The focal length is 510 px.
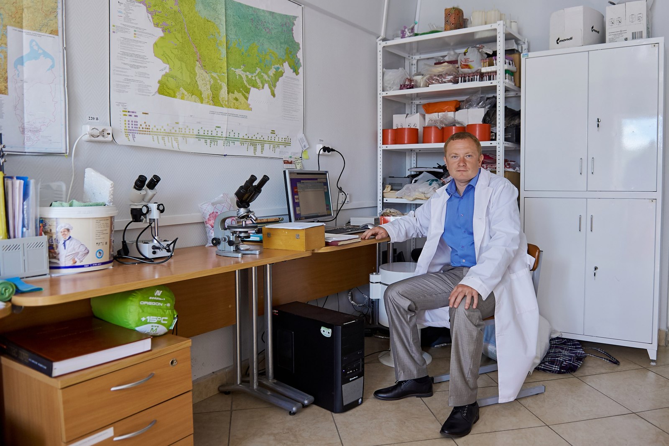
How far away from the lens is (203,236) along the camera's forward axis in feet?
8.48

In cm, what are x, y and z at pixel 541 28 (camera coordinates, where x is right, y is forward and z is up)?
(150, 371, 142)

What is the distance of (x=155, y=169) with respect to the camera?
2.33 m

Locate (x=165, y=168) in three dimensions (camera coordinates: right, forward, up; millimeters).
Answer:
(-787, 2377, 255)

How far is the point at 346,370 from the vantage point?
2.38 m

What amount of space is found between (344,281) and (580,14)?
2218 millimetres

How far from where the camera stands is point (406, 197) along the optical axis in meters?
3.64

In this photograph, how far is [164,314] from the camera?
5.98 ft

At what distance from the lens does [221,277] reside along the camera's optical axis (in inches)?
98.6

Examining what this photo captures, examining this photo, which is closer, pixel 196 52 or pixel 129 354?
pixel 129 354

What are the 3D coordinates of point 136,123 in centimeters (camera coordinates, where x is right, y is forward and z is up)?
(-87, 223, 43)

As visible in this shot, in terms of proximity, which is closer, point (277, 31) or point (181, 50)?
point (181, 50)

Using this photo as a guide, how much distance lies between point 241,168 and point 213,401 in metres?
1.21

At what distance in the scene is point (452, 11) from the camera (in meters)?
3.52

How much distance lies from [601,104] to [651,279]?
109 centimetres

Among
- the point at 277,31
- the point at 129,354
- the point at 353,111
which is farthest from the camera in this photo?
the point at 353,111

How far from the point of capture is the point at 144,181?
204 cm

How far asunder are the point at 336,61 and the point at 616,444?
2.66m

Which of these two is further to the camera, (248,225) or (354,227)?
(354,227)

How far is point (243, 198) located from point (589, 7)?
2750 mm

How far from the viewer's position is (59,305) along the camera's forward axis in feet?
6.27

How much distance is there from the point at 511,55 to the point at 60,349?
10.4 feet

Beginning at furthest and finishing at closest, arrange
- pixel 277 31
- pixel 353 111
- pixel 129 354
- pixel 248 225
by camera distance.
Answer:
pixel 353 111
pixel 277 31
pixel 248 225
pixel 129 354
